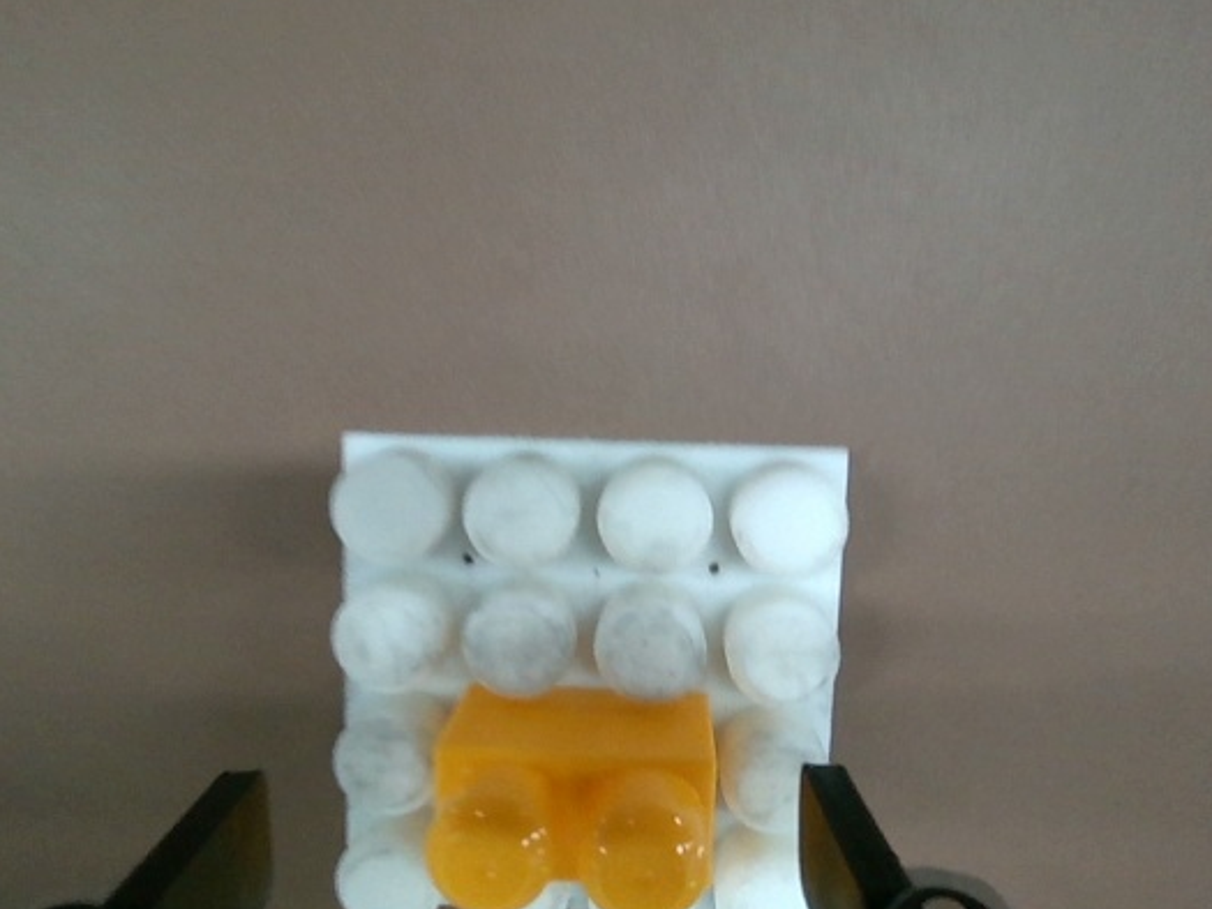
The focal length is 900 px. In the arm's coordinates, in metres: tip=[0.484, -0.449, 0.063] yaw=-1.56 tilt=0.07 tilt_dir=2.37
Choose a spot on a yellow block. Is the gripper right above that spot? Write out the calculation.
Yellow block: pixel (578, 794)
Spot straight below the gripper: (556, 705)
Gap right in the picture ≈ 0.006 m
Gap up in the picture ≈ -0.012 m
Picture right, in the arm's axes = (cos(yaw), sin(yaw)) = (cos(-1.56), sin(-1.56)) = (0.011, -1.000)
Picture up, in the arm's axes = (-sin(yaw), cos(yaw)) = (1.000, 0.011)
Move = gap right × picture right + gap up × picture up = 0.006 × (0.011, -1.000) + (-0.012) × (1.000, 0.011) = (-0.012, -0.006) m
Target = tip + move = (0.484, -0.449) + (-0.012, -0.006) = (0.472, -0.455) m
Distance to move = √((-0.012)² + (-0.006)²) = 0.013 m
Lined up (within 0.02 m)? 0.013 < 0.02, so yes
